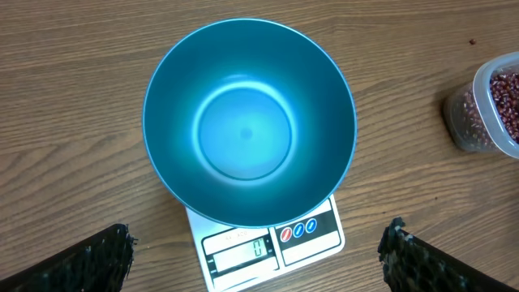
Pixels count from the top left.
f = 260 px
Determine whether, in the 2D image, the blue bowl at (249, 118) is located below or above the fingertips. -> above
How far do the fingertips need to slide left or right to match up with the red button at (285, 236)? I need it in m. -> right: 0.027 meters
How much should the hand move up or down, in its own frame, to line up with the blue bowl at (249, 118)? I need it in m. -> down: 0.020 meters
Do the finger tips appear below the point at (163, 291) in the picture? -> no
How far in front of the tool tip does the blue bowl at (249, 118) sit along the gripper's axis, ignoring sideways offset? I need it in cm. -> ~18.2 centimeters
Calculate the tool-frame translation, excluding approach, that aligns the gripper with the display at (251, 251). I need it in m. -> left: 0.008 meters, down: 0.138 meters
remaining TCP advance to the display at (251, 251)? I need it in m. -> ~0.120 meters
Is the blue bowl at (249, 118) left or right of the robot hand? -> left
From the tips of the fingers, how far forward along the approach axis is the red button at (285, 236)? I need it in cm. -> ~13.3 centimeters
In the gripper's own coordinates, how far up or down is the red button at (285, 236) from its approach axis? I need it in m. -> down: 0.131 meters
